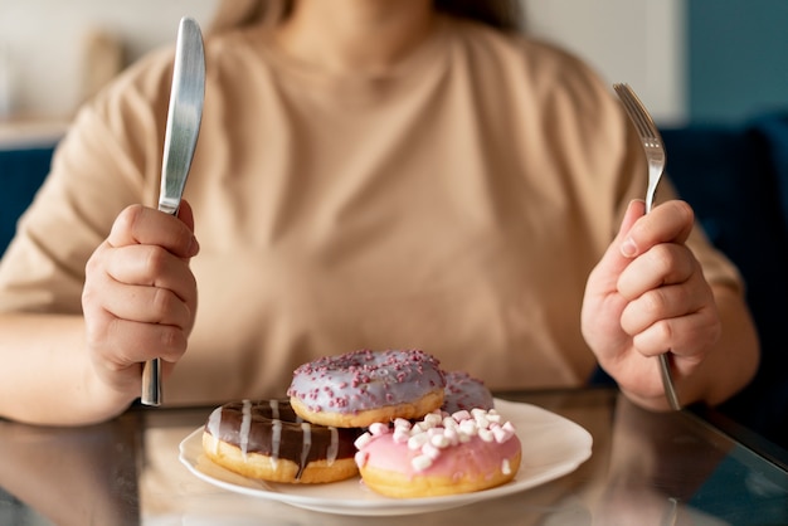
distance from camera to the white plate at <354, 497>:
32in
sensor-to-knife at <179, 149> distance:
35in
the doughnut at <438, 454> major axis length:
3in
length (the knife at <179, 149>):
9in
